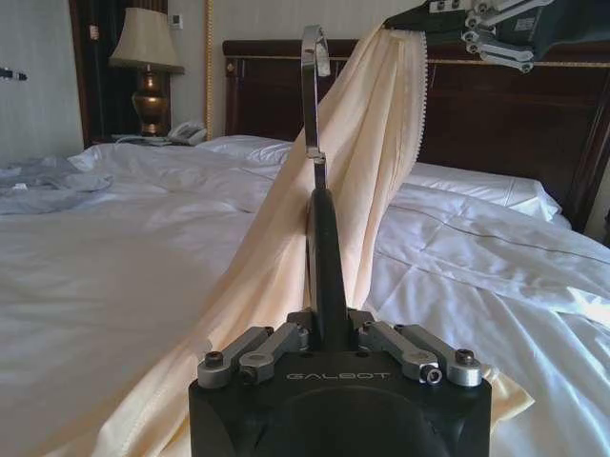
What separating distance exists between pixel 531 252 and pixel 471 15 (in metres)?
0.615

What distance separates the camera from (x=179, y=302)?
0.551 metres

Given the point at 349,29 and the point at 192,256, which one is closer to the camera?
the point at 192,256

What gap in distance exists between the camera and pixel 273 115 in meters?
2.137

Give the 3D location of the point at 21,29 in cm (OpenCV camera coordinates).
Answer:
(-213.2, -152.9, 278.3)

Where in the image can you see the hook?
(313, 86)

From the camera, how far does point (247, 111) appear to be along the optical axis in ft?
7.317

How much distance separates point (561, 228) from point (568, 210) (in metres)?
0.758

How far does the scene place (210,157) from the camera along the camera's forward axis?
150.5cm

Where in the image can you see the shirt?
(376,142)

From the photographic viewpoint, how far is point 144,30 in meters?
2.172

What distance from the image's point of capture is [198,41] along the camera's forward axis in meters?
2.349

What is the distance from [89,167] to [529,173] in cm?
177.8

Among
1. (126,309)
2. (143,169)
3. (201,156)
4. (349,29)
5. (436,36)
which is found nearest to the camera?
(436,36)

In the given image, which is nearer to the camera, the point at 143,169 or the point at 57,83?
the point at 143,169

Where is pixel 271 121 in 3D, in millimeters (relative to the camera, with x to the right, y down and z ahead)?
(-207, -646, 2157)

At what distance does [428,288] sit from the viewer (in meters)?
0.638

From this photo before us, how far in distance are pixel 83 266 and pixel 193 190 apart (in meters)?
0.533

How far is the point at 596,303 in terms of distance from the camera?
1.912 feet
